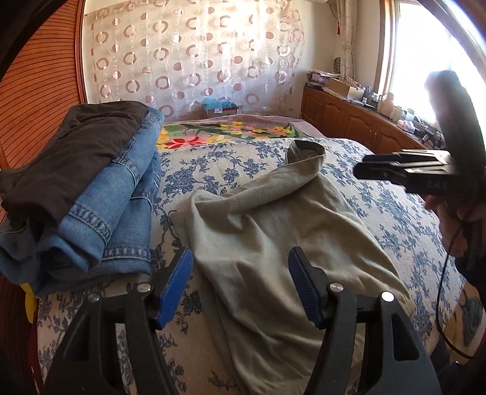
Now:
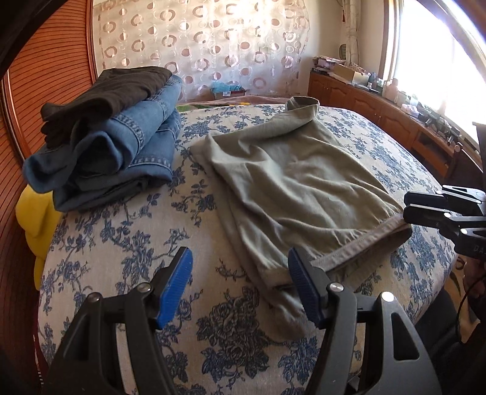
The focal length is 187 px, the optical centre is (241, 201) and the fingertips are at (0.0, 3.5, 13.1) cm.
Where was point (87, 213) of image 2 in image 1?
[66, 291]
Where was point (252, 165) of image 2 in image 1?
[245, 265]
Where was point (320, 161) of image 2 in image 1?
[325, 240]
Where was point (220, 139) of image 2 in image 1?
[206, 207]
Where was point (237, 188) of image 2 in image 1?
[226, 300]
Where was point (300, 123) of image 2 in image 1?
[303, 181]
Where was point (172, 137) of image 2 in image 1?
[147, 207]
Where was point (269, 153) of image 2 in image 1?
[265, 228]
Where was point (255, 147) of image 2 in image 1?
[248, 218]
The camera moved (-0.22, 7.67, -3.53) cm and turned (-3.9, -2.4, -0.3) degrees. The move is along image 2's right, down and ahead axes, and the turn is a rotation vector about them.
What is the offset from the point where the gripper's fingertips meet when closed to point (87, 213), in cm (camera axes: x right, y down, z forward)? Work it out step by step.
Same point in image 1: (66, 291)
Lens distortion: too large to triangulate
Depth ≈ 16.8 cm
Right of the camera ≈ -18.8 cm
Down from the camera ≈ 1.4 cm
Offset = (right, down, depth) - fingertips = (-18.8, 1.4, 16.8) - (0.0, 3.5, 13.1) = (-18.8, -2.1, 3.7) cm
Between the fingers? no
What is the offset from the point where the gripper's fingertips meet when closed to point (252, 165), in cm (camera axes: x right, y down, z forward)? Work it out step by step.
Same point in image 1: (245, 265)
Lens distortion: small
With the camera's turn undone = (245, 265) rotated by (3.9, 2.4, 0.3) degrees = (252, 251)
Disparity in y = 251 - 165 = 86 px
Pixels from centre = 251 - 201 = 50 px
Depth = (focal length × move down - pixels from centre × move ahead) / disparity = (187 × 7.67 - 50 × (-3.53)) / 86 = (1434.29 - (-176.5)) / 86 = 1610.79 / 86 = 18.7 cm
Right of the camera = (x - centre x) × depth / focal length = (252 - 241) × 18.7 / 187 = 1.1 cm
Down from the camera = (y - centre y) × depth / focal length = (165 - 201) × 18.7 / 187 = -3.6 cm
Offset = (right, down, depth) - fingertips = (1.1, -3.6, 18.7) - (0.0, 3.5, 13.1) = (1.1, -7.1, 5.6) cm
Between the fingers? no
